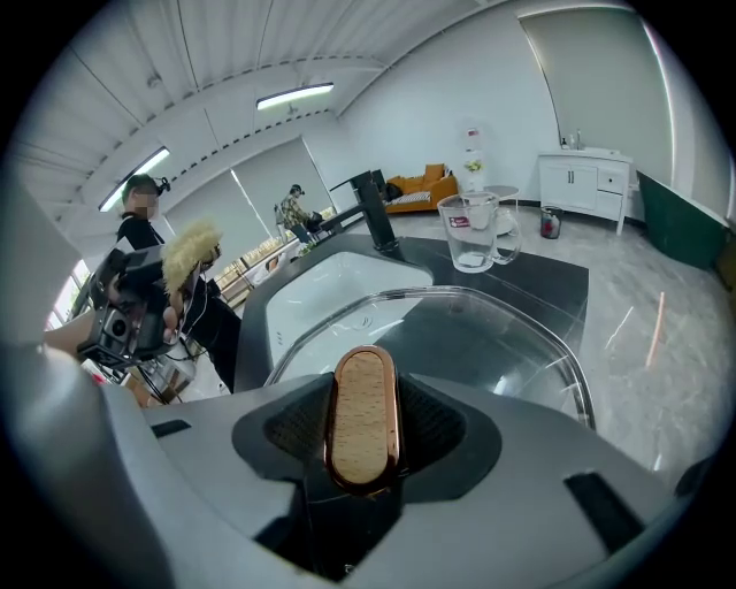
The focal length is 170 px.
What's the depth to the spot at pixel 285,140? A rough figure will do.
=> Maybe 2.9 m.
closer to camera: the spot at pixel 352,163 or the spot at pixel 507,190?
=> Going with the spot at pixel 507,190.
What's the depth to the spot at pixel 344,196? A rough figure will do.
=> Approximately 3.9 m.
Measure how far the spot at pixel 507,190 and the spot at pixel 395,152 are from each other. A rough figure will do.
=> Approximately 2.5 m.
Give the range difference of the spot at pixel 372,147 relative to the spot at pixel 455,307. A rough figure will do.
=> Roughly 3.0 m farther from the camera.
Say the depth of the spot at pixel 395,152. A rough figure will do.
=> Close to 2.9 m.
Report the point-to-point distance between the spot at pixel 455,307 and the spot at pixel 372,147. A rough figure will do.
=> Roughly 4.4 m in a straight line.
